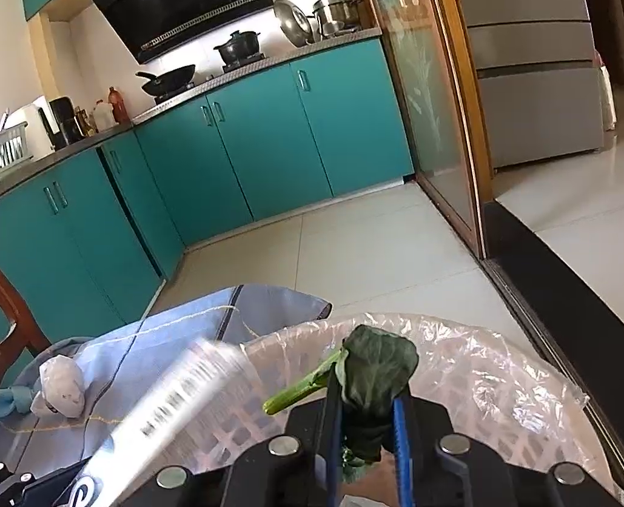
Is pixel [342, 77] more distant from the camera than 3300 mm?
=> no
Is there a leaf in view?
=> yes
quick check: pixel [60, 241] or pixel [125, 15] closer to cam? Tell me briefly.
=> pixel [60, 241]
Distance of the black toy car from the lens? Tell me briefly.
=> There isn't a black toy car in this view.
